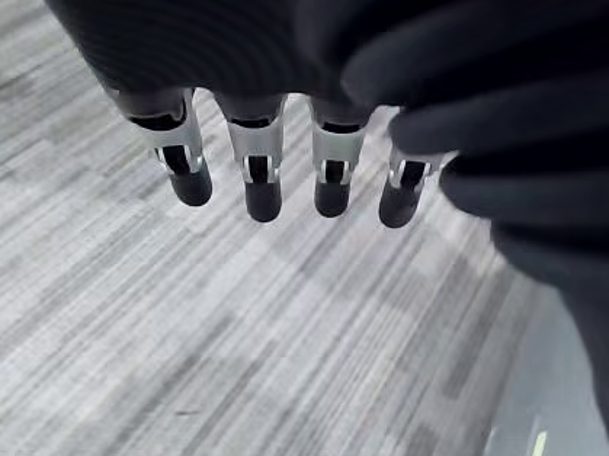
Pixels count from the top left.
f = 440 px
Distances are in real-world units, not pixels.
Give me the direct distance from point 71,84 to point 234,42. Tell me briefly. About 77.2 cm.
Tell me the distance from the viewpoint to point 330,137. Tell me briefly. 16.0 cm or so.
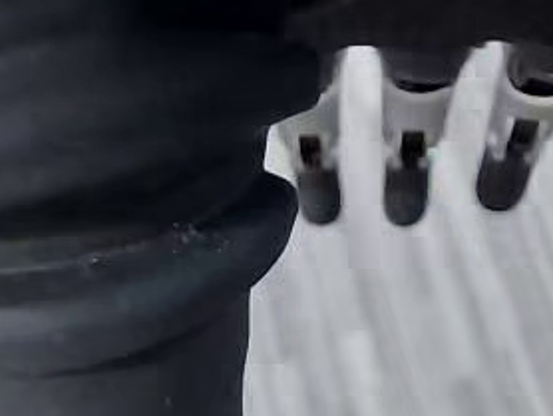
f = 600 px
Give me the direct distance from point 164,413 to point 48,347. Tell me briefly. About 1.8 cm.
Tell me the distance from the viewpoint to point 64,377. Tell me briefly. 6.9 cm or so.
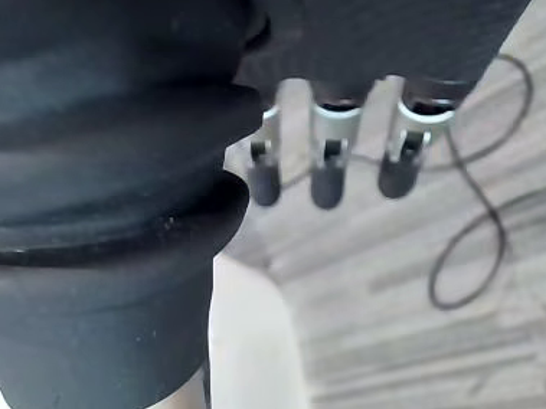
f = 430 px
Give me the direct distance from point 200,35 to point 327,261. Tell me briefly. About 71.2 cm.
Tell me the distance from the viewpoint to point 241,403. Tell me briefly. 59.4 cm or so.
